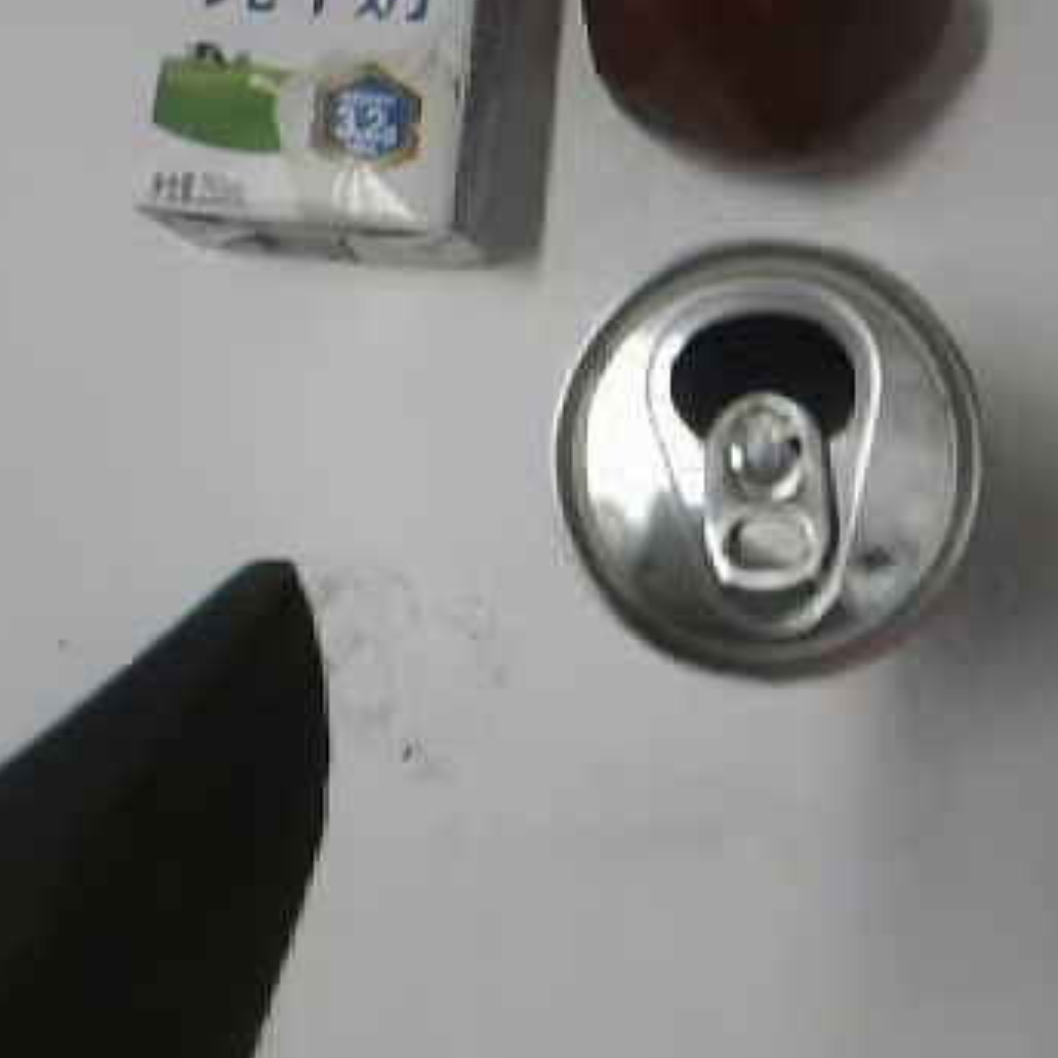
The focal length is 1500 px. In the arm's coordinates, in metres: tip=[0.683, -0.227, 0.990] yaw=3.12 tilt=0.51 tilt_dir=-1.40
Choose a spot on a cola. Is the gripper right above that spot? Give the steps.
Cola: pixel (767, 453)
Where the gripper would land: (755, 614)
Offset right in the image ≈ 0.002 m
Offset up in the image ≈ 0.018 m
Image right, in the arm's axes = (cos(yaw), sin(yaw)) = (cos(3.12), sin(3.12)) = (-1.000, 0.022)
Image up, in the arm's axes = (-sin(yaw), cos(yaw)) = (-0.022, -1.000)
Move = offset right * image right + offset up * image up = 0.002 * (-1.000, 0.022) + 0.018 * (-0.022, -1.000) = (-0.002, -0.018) m
Goal = tip + move = (0.683, -0.227) + (-0.002, -0.018) = (0.681, -0.245) m
Length of the move = sqrt((-0.002)^2 + (-0.018)^2) = 0.018 m
Lined up (within 0.02 m)? 0.018 < 0.02, so yes
